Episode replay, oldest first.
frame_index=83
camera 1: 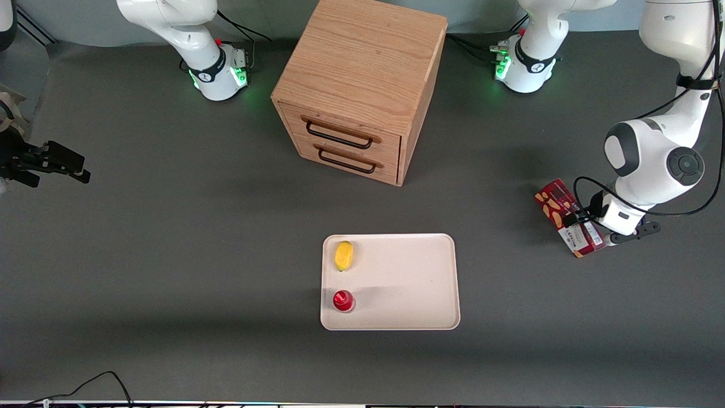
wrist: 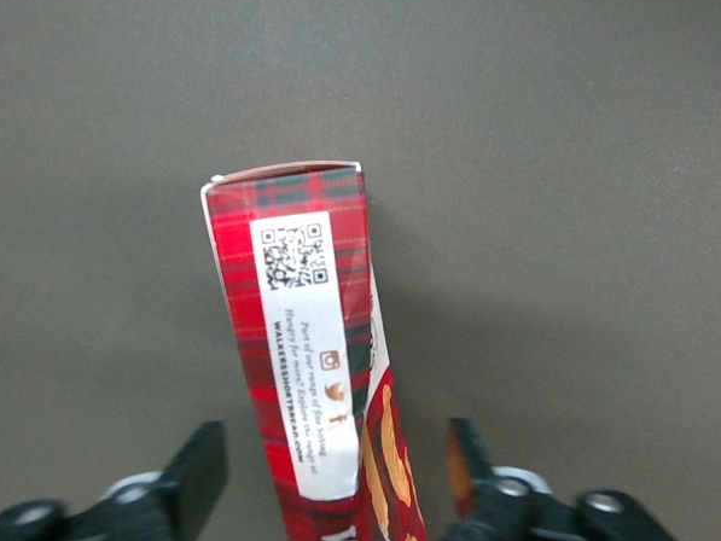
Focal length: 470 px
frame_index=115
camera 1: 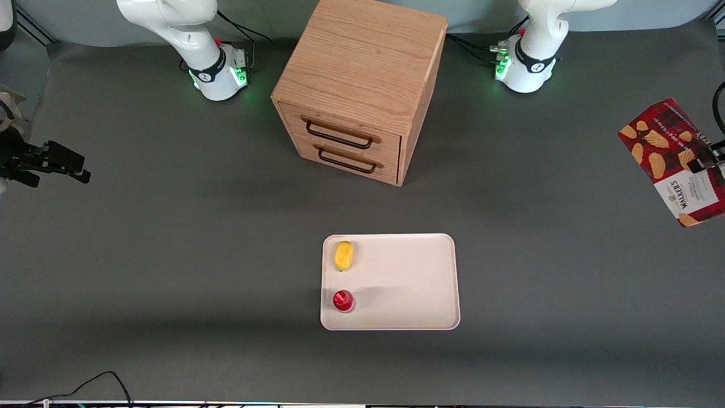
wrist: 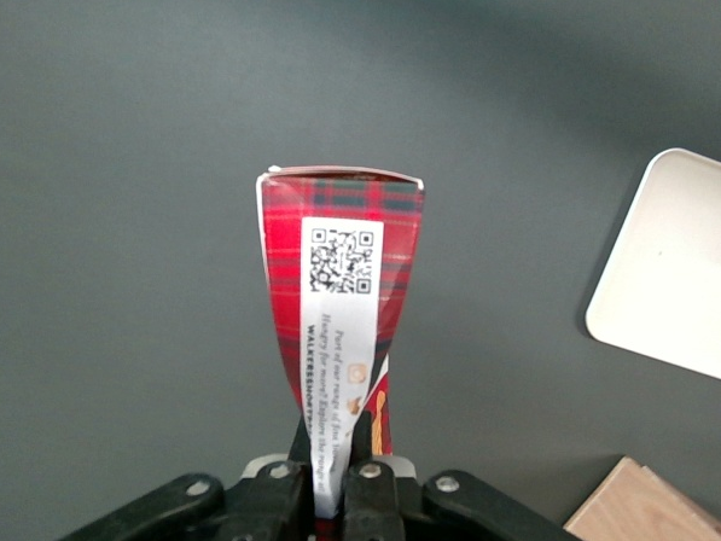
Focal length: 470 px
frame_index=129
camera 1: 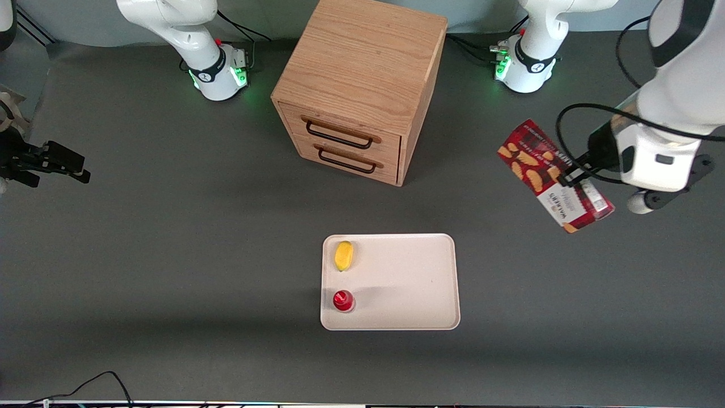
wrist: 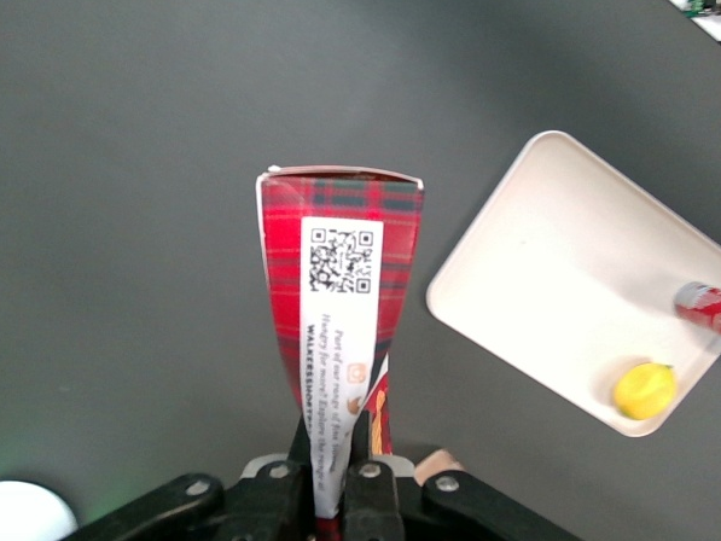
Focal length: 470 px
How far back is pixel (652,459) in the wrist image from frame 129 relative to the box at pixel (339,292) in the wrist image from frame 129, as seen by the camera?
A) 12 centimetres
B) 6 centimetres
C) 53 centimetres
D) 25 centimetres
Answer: C
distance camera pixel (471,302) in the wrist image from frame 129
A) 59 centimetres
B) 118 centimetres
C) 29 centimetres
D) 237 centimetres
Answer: A
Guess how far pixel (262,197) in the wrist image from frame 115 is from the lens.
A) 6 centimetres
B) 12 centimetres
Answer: B
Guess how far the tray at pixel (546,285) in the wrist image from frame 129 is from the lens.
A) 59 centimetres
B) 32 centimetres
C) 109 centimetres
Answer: A
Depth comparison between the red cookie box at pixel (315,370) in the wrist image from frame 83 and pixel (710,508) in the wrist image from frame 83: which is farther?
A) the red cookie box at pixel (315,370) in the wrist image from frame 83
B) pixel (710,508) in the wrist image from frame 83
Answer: B
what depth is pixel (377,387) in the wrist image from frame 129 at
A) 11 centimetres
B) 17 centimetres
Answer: B
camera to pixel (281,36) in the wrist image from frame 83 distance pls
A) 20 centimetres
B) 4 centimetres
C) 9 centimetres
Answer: A
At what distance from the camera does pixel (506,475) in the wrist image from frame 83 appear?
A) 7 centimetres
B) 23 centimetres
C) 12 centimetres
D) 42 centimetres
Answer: C
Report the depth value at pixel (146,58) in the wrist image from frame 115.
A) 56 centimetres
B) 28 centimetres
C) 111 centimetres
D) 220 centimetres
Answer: A
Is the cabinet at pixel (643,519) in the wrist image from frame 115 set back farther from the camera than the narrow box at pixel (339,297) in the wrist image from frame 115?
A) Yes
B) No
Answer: A
